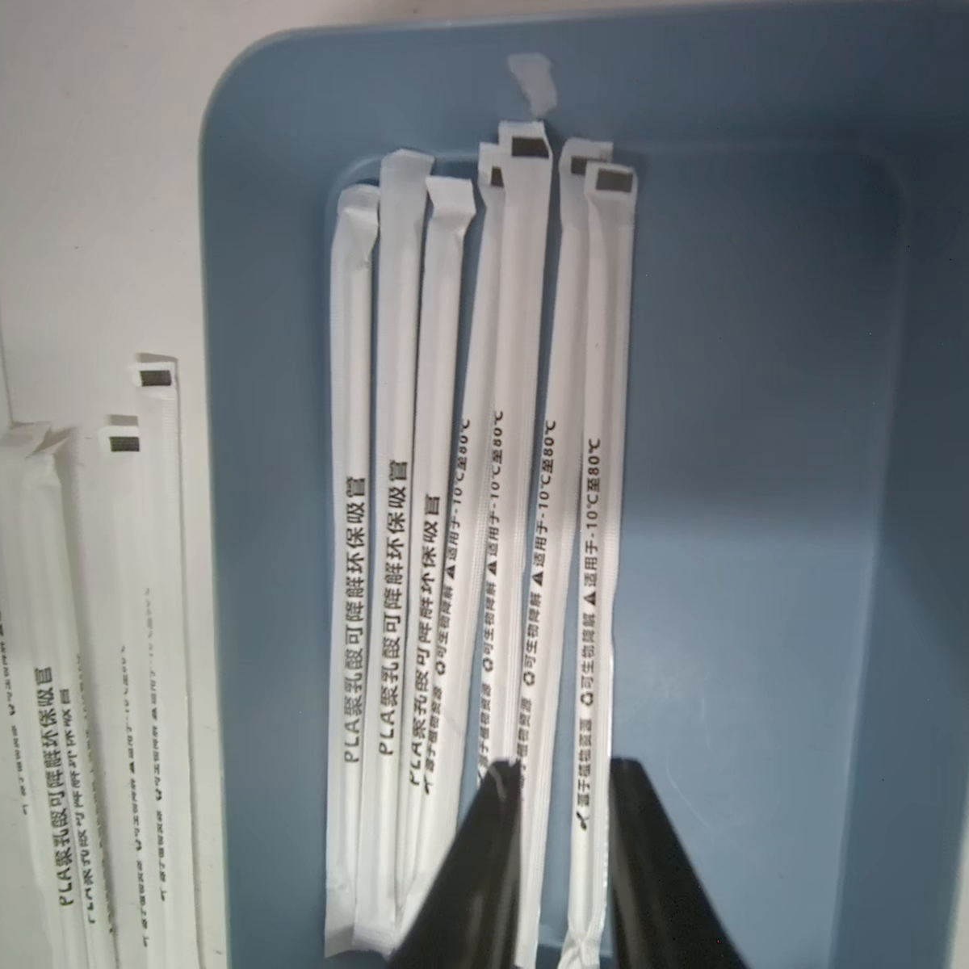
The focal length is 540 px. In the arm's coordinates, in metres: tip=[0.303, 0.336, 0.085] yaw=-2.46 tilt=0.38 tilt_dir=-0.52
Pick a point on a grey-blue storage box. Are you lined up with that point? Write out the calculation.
Grey-blue storage box: at (836, 139)
Going straight down, the gripper lands at: (585, 634)
Error right in the picture: about 0.065 m
Error up in the picture: about 0.129 m
Picture right, in the arm's axes = (cos(yaw), sin(yaw)) = (cos(-2.46), sin(-2.46)) = (-0.777, -0.630)
Picture up, in the arm's axes = (-sin(yaw), cos(yaw)) = (0.630, -0.777)
Move = error right * picture right + error up * picture up = 0.065 * (-0.777, -0.630) + 0.129 * (0.630, -0.777) = (0.031, -0.141) m
Goal = tip + move = (0.303, 0.336) + (0.031, -0.141) = (0.334, 0.195) m
Distance to move = sqrt(0.031^2 + (-0.141)^2) = 0.144 m
Lined up (within 0.02 m)? 0.144 >= 0.02, so no
